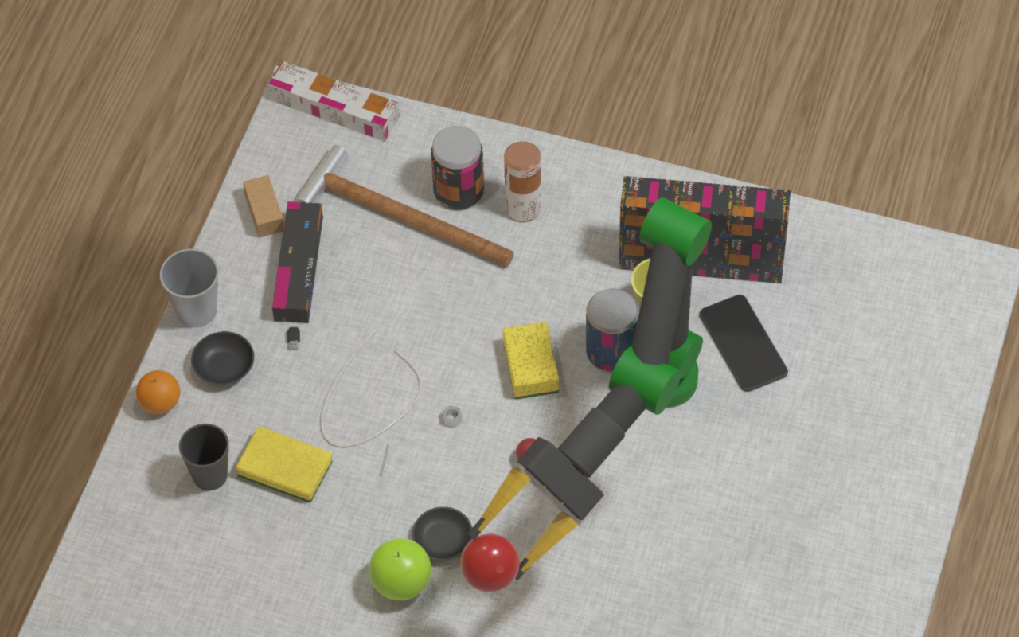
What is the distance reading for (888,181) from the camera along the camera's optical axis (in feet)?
17.381

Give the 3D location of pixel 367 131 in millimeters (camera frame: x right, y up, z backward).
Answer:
(-211, 278, -4426)

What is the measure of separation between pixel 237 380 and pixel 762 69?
1606 millimetres

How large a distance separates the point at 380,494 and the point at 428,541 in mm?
101

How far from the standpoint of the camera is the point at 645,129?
17.613 feet

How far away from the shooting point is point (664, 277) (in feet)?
12.641

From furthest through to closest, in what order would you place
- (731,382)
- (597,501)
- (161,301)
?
(161,301)
(731,382)
(597,501)

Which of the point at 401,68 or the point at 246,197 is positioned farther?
the point at 401,68

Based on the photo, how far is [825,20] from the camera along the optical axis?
549.5 centimetres

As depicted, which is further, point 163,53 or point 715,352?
point 163,53

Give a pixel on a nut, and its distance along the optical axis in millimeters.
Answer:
(452, 421), 4149 millimeters

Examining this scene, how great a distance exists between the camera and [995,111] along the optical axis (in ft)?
17.637

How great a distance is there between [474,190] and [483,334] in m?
0.225

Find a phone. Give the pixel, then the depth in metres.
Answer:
(743, 342), 4.217 metres

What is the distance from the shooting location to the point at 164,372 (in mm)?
4159

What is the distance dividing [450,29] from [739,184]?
125.5 centimetres

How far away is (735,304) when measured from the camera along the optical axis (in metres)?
4.252

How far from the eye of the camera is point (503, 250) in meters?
4.288

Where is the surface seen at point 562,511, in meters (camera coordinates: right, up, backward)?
(0.069, -0.251, -3.862)
